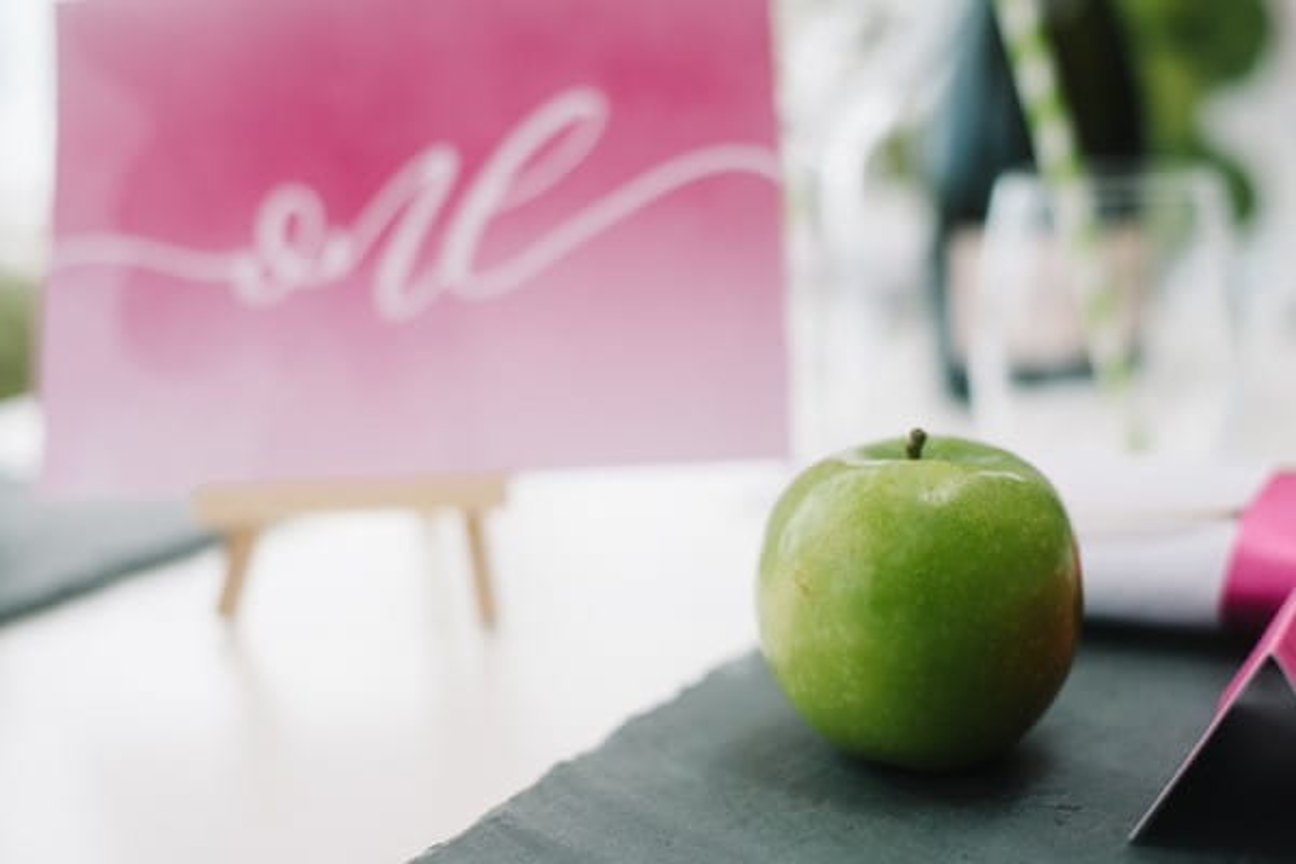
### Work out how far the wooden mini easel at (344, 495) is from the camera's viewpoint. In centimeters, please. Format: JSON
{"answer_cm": 67.7}

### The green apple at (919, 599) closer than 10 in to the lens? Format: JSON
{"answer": false}

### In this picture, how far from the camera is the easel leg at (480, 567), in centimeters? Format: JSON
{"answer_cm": 69.1}

